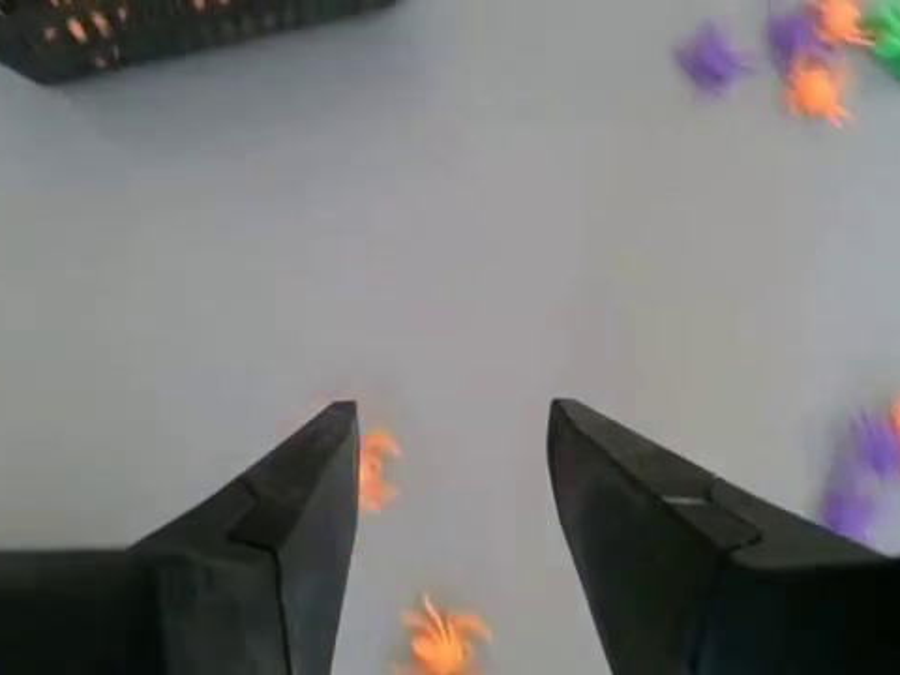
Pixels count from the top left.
### Tell me if the purple spider at pixel x=715, y=64 is on the right or left side of the gripper as shown in the photo.
right

### Say the robot moves its gripper 8 cm forward in the direction it's pointing. Would the fingertips end up past where they'd be level with the orange spider at pixel x=814, y=83? True or false?
false

### Can you say whether the orange spider at pixel x=814, y=83 must move left to come in line with the gripper, which is not moving? True or false?
true

